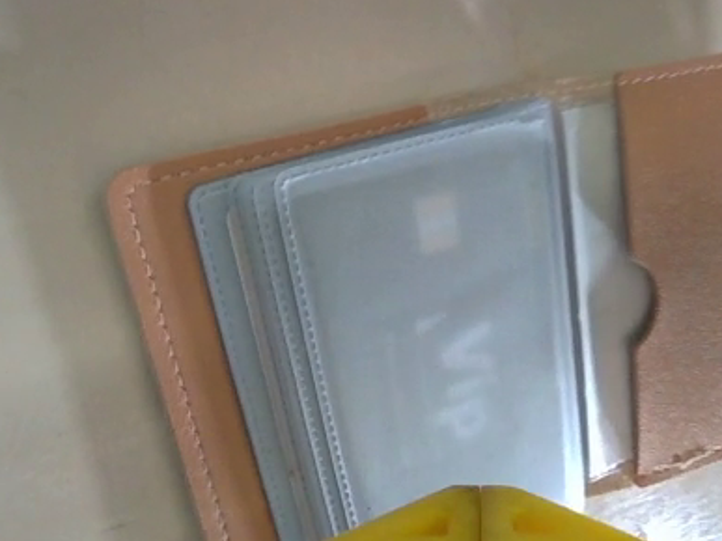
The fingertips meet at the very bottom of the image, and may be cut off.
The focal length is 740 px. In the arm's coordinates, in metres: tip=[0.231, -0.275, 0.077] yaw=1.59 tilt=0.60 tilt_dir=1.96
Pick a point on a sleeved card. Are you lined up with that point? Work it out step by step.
Sleeved card: at (430, 347)
Going straight down, the gripper lands at: (341, 395)
Offset right in the image ≈ 0.018 m
Offset up in the image ≈ 0.006 m
Image right, in the arm's axes = (cos(yaw), sin(yaw)) = (cos(1.59), sin(1.59)) = (-0.019, 1.000)
Image up, in the arm's axes = (-sin(yaw), cos(yaw)) = (-1.000, -0.019)
Move = offset right × image right + offset up × image up = 0.018 × (-0.019, 1.000) + 0.006 × (-1.000, -0.019) = (-0.006, 0.018) m
Target = tip + move = (0.231, -0.275) + (-0.006, 0.018) = (0.225, -0.257) m
Length of the move = √((-0.006)² + 0.018²) = 0.019 m
Lined up (within 0.02 m)? 0.019 < 0.02, so yes
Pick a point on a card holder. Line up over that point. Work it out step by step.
Card holder: at (708, 273)
Going straight down, the gripper lands at: (341, 395)
Offset right in the image ≈ 0.090 m
Offset up in the image ≈ 0.009 m
Image right, in the arm's axes = (cos(yaw), sin(yaw)) = (cos(1.59), sin(1.59)) = (-0.019, 1.000)
Image up, in the arm's axes = (-sin(yaw), cos(yaw)) = (-1.000, -0.019)
Move = offset right × image right + offset up × image up = 0.090 × (-0.019, 1.000) + 0.009 × (-1.000, -0.019) = (-0.011, 0.090) m
Target = tip + move = (0.231, -0.275) + (-0.011, 0.090) = (0.220, -0.185) m
Length of the move = √((-0.011)² + 0.090²) = 0.091 m
Already lined up (within 0.02 m)? 0.091 ≥ 0.02, so no
